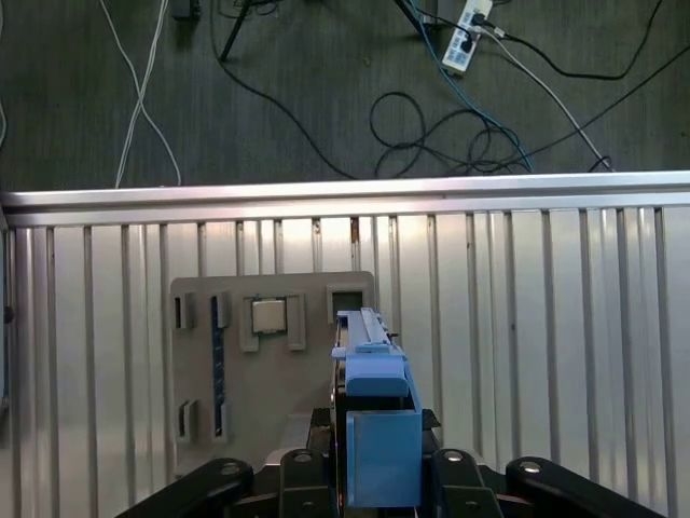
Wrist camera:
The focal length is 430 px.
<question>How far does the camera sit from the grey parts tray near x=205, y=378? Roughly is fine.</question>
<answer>17 in</answer>
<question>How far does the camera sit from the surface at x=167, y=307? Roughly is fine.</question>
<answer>17 in</answer>
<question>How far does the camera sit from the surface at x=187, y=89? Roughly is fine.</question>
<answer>51 in</answer>
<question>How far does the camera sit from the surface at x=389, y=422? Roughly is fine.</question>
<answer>5 in</answer>
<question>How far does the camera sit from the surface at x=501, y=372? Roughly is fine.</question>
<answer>17 in</answer>
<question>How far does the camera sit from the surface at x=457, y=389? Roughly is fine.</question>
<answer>17 in</answer>
